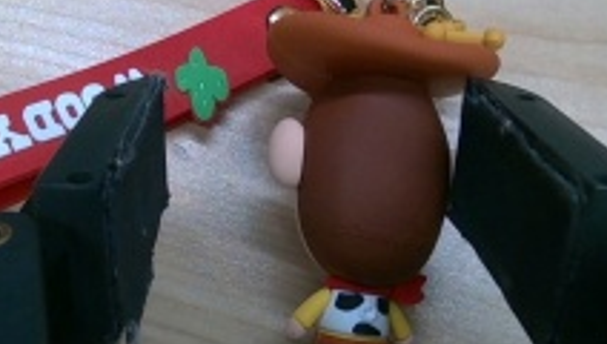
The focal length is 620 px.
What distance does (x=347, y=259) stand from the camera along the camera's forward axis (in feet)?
0.341

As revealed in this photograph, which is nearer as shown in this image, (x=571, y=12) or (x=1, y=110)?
(x=1, y=110)

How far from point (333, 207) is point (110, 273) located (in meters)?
0.044

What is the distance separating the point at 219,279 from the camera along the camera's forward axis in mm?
115

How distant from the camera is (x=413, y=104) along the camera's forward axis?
94 mm

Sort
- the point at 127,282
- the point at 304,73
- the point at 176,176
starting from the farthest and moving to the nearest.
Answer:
the point at 176,176, the point at 304,73, the point at 127,282

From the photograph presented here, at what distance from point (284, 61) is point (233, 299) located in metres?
0.045

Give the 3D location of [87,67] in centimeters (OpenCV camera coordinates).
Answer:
(-4.5, -2.2, 12.6)

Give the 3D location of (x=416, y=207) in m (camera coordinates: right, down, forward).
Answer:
(0.016, 0.005, 0.091)

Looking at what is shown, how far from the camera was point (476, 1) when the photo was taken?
14.5 centimetres

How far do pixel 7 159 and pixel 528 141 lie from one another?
85 mm

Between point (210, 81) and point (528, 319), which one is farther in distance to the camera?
point (210, 81)

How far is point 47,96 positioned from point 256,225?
4.6 centimetres

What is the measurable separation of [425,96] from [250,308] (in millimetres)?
49

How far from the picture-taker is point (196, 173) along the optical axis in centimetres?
12.1

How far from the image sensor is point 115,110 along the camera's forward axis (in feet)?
0.272

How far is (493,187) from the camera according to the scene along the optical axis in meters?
0.087

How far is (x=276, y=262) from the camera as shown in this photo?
0.387 ft

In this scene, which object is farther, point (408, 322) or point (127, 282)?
point (408, 322)

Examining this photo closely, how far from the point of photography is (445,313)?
12.0 cm

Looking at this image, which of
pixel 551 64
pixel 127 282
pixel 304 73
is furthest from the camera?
pixel 551 64

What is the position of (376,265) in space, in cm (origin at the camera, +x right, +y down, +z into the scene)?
(1.1, 1.5, 10.4)

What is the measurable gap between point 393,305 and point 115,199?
5.8 cm
